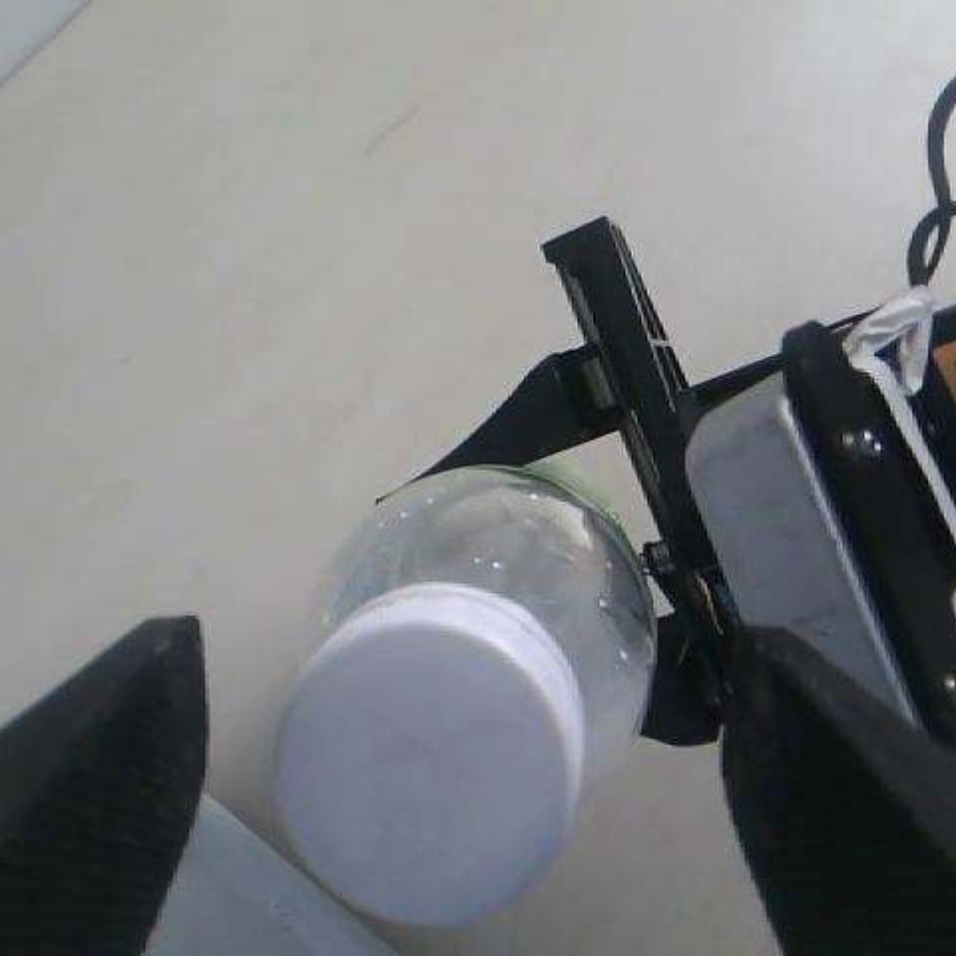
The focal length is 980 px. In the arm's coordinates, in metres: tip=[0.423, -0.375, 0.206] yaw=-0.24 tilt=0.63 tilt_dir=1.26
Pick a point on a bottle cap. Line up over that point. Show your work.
Bottle cap: at (421, 753)
Spot straight below the gripper: (479, 694)
Gap right in the image ≈ -0.007 m
Gap up in the image ≈ -0.008 m
Image right, in the arm's axes = (cos(yaw), sin(yaw)) = (cos(-0.24), sin(-0.24)) = (0.971, -0.238)
Image up, in the arm's axes = (-sin(yaw), cos(yaw)) = (0.238, 0.971)
Move = gap right * image right + gap up * image up = -0.007 * (0.971, -0.238) + (-0.008) * (0.238, 0.971) = (-0.009, -0.006) m
New position = tip + move = (0.423, -0.375) + (-0.009, -0.006) = (0.414, -0.381) m
Distance to move = sqrt((-0.009)^2 + (-0.006)^2) = 0.011 m
Lined up to begin with (within 0.02 m)? 0.011 < 0.02, so yes
